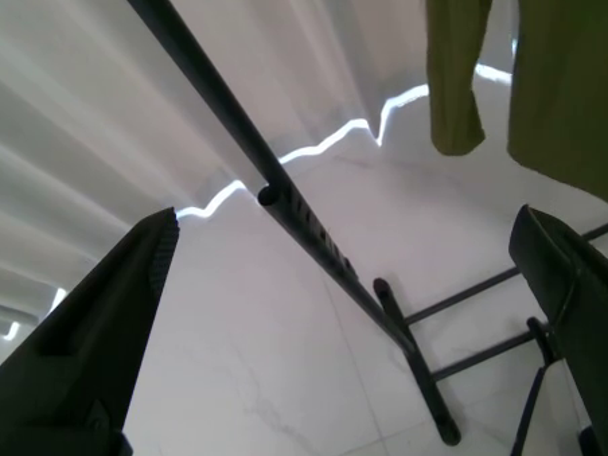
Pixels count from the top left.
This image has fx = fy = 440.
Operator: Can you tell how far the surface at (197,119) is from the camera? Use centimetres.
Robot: About 117 centimetres.
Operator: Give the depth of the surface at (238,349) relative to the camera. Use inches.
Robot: About 47 inches.
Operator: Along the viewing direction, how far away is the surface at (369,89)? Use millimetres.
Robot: About 1280 millimetres.
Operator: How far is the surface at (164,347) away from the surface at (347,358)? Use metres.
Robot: About 0.56 metres.
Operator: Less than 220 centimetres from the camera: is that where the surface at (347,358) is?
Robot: Yes.
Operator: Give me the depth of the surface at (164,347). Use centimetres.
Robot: About 128 centimetres.
